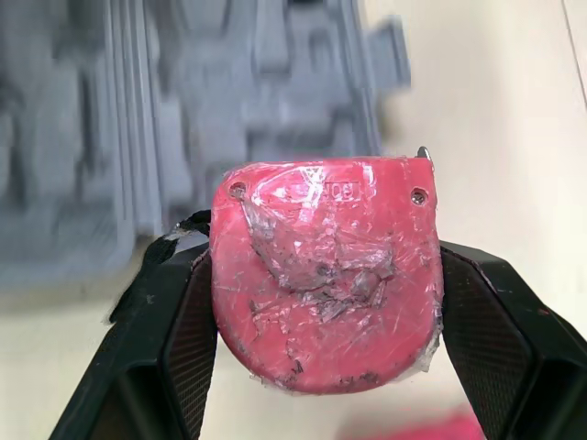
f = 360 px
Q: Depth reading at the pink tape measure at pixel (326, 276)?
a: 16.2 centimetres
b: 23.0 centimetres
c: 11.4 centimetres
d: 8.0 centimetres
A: d
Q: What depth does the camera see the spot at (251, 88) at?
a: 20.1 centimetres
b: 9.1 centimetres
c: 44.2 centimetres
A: a
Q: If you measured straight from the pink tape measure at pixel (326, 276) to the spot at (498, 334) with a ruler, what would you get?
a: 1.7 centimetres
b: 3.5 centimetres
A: b
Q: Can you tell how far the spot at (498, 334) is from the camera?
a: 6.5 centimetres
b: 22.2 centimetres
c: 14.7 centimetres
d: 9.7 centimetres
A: a
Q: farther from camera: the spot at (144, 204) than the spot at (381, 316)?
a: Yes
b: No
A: a
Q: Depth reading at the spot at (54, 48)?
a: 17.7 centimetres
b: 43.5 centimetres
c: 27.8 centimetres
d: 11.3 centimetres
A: a
